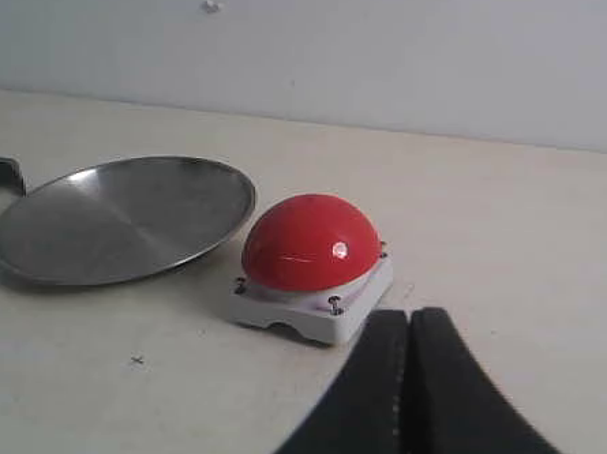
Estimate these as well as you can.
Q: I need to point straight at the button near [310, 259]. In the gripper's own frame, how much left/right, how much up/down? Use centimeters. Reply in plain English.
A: Move the gripper 5.3 centimeters to the left and 11.8 centimeters down.
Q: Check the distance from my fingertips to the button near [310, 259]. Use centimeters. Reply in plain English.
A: Looks like 29.1 centimeters.
